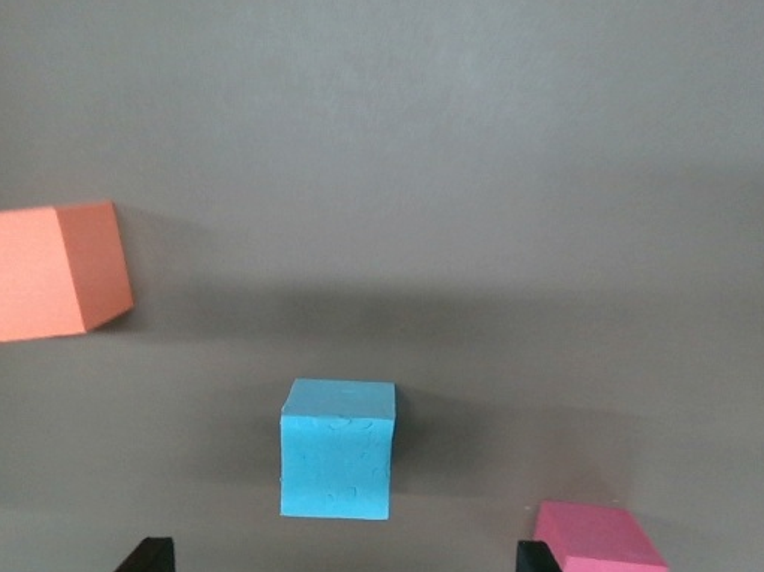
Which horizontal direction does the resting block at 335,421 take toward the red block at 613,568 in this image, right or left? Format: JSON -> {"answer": "right"}
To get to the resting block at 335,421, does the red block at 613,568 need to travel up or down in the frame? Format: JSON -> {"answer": "up"}
